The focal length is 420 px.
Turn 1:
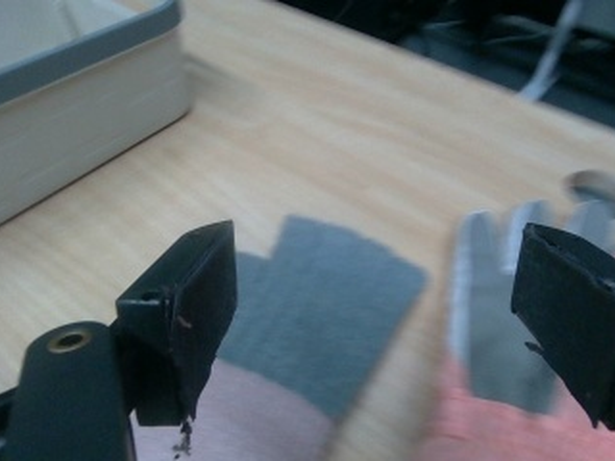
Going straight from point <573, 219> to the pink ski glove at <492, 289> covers 76 millimetres.
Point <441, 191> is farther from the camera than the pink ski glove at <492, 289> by 87 millimetres.
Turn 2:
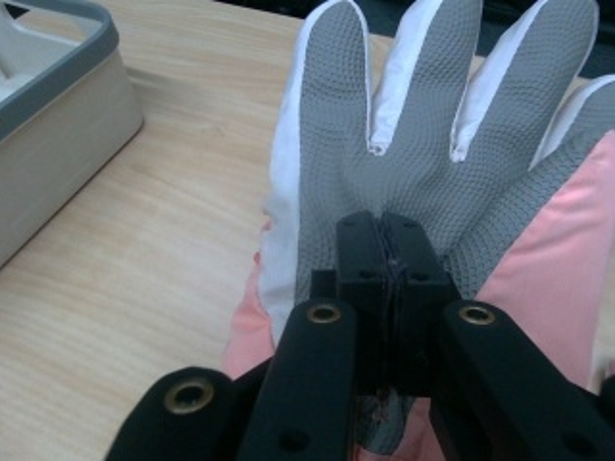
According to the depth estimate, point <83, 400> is 234 millimetres from the camera.
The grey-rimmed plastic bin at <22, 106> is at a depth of 254 millimetres.
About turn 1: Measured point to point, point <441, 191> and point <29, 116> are 259 millimetres apart.
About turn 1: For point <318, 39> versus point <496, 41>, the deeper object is point <496, 41>.
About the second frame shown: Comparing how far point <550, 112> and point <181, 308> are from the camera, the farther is point <181, 308>.
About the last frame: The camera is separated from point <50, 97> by 268 millimetres.
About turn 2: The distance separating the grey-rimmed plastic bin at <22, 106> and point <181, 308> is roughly 151 millimetres.
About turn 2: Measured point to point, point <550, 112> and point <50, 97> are 279 millimetres apart.
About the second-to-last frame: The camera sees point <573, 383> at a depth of 75 millimetres.
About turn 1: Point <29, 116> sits 246 millimetres from the camera.
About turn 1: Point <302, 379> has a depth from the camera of 194 millimetres.
